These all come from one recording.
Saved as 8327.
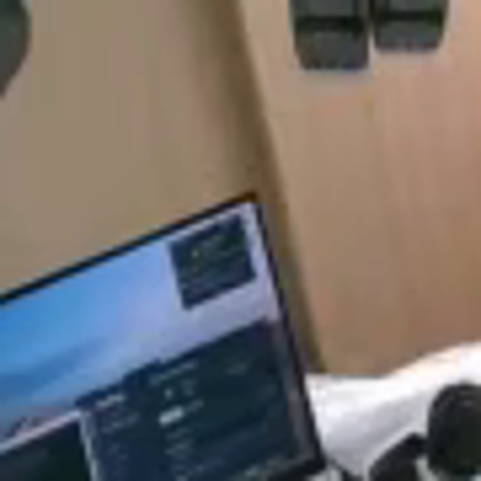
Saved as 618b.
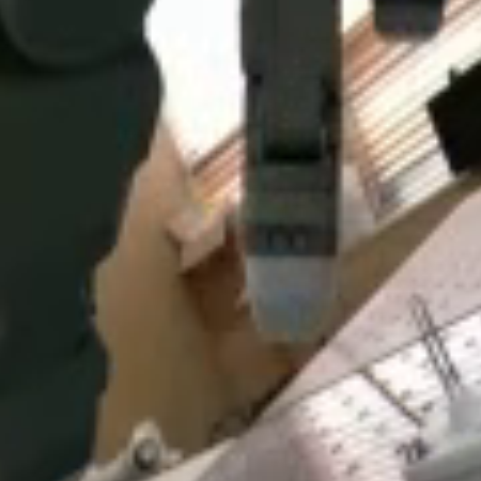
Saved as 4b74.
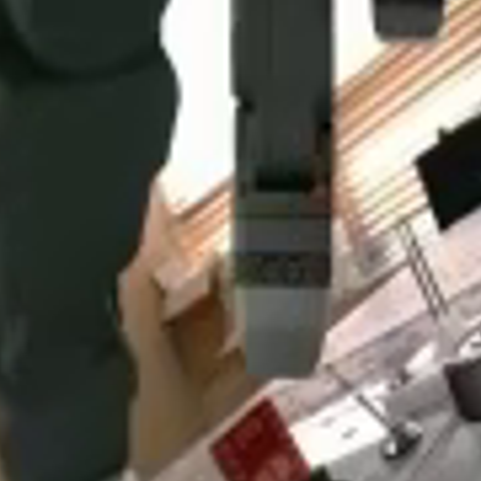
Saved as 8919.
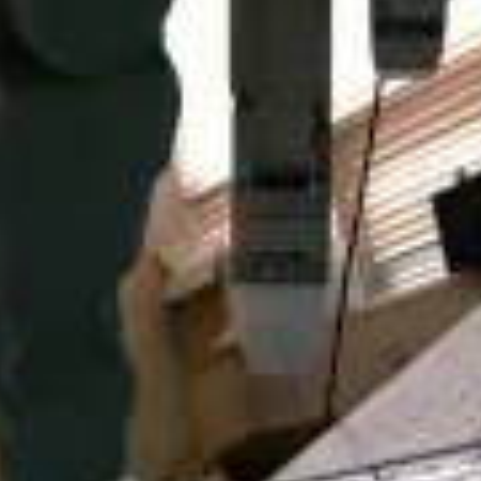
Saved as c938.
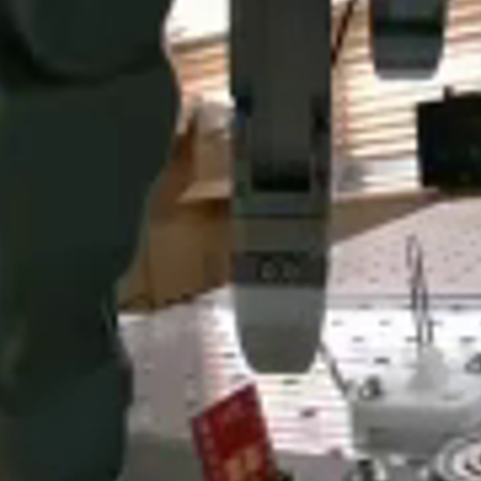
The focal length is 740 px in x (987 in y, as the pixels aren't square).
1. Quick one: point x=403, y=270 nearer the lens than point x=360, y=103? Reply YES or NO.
YES
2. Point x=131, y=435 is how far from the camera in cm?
23 cm
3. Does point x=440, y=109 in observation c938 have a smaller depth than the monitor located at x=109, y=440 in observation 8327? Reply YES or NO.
NO
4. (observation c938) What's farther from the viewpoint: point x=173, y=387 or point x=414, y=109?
Point x=414, y=109
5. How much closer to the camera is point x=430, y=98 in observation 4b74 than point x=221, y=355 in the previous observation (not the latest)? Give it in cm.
78 cm
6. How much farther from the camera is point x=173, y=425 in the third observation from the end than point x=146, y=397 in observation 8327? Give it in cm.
242 cm
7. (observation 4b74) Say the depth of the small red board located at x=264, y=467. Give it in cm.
15 cm
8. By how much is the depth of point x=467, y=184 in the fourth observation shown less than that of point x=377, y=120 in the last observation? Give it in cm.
39 cm
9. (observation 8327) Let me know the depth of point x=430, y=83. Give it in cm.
283 cm
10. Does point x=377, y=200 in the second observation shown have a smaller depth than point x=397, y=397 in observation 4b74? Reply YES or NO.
NO
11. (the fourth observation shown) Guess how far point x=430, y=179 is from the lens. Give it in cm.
279 cm
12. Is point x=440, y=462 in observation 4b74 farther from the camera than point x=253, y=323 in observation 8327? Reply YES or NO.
NO
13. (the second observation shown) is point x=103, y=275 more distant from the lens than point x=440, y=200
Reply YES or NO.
YES
